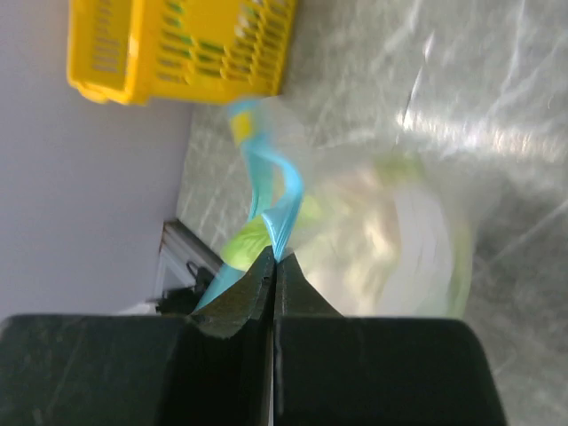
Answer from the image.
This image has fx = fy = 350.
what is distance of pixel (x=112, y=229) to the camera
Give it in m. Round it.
0.78 m
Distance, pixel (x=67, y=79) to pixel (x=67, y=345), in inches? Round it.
30 in
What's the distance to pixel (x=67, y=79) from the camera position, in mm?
625 mm
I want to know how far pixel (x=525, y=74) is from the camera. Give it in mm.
323 mm
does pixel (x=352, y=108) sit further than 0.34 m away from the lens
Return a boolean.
True
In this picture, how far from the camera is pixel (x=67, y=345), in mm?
32 mm
